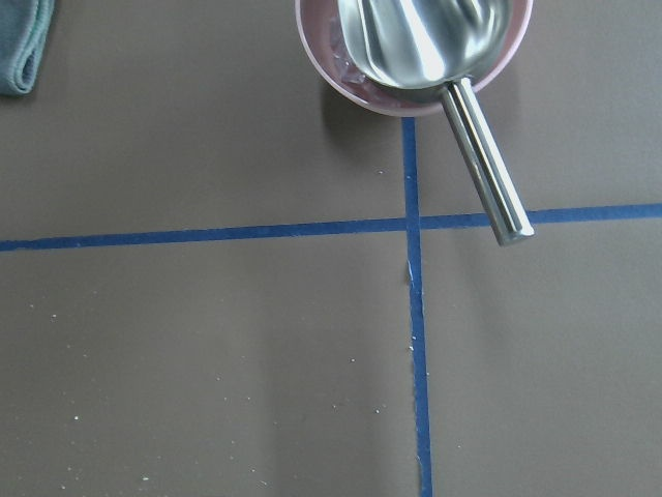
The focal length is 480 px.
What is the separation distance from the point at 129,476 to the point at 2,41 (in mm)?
392

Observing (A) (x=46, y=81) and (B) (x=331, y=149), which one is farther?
(A) (x=46, y=81)

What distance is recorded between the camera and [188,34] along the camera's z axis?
40.5 centimetres

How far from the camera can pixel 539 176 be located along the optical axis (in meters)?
0.355

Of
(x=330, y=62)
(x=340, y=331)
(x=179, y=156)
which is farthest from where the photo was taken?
(x=179, y=156)

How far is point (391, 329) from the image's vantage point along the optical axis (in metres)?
0.370

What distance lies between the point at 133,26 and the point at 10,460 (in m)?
0.398

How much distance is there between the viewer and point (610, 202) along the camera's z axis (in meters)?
0.346

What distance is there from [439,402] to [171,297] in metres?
0.232

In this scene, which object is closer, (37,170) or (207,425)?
(207,425)

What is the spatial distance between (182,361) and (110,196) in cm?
15.6

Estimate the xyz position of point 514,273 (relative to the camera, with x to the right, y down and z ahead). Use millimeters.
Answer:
(135, 20, 356)

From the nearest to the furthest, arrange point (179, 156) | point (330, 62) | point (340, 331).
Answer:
point (330, 62)
point (340, 331)
point (179, 156)

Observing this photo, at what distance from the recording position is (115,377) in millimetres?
408

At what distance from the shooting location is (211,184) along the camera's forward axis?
398 mm

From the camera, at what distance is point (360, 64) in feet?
0.938

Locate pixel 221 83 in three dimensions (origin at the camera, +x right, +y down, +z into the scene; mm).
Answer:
(-92, -136, 399)

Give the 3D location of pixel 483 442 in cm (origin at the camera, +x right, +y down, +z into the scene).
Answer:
(11.3, 14.6, 35.6)

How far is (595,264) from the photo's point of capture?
1.136 ft

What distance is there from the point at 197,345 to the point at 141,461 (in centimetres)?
11.0

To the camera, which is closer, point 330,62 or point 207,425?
point 330,62

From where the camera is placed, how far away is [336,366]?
0.376 meters
